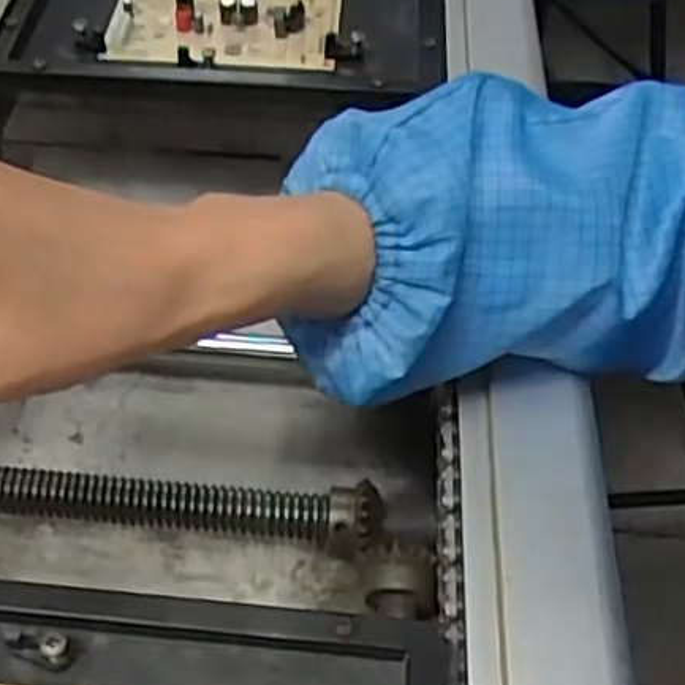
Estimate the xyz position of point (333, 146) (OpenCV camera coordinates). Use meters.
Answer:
(-0.003, -0.066, 0.310)

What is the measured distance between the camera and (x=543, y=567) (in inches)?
12.21

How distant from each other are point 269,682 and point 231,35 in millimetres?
334

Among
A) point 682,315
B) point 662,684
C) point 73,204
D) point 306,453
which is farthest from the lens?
point 662,684

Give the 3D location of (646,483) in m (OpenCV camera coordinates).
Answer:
(0.310, 0.142, 1.006)

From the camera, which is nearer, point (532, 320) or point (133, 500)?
point (532, 320)

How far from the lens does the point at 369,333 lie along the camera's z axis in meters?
0.305

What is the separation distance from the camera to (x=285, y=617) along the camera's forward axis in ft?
0.972

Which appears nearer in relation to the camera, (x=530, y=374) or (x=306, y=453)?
(x=530, y=374)

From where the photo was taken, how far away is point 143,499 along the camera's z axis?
1.322 ft

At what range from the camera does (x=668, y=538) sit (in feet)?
3.708

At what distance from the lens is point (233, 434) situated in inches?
18.17

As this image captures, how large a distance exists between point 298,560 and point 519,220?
7.88 inches

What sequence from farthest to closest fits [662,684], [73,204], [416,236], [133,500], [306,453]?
1. [662,684]
2. [306,453]
3. [133,500]
4. [416,236]
5. [73,204]

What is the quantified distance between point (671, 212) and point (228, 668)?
0.674ft

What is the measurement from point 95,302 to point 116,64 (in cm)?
26.7

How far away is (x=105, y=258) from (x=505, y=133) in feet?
0.456

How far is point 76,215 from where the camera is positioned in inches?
9.59

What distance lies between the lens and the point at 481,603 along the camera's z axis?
0.310m

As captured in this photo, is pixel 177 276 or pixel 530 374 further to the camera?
pixel 530 374

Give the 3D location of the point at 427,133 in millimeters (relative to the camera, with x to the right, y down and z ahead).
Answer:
(26, -65, 288)

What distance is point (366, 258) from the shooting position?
11.27 inches
